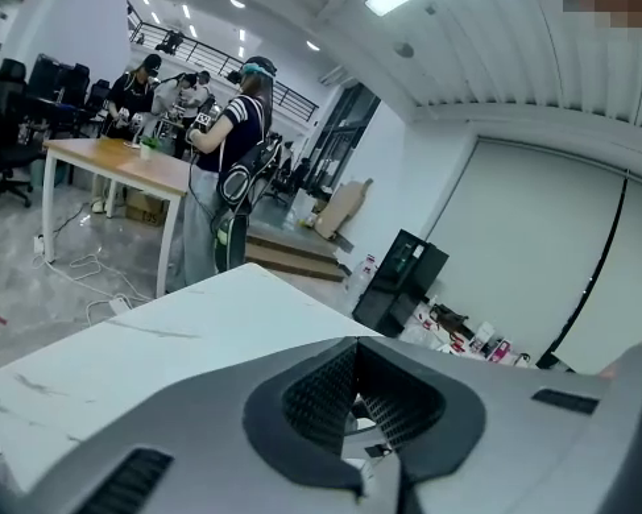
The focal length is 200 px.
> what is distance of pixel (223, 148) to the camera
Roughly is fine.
around 90cm
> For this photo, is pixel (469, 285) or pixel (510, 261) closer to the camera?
pixel (510, 261)
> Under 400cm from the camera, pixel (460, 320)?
yes
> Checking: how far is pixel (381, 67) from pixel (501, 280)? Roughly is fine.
around 303cm
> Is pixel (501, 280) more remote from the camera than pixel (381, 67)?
no
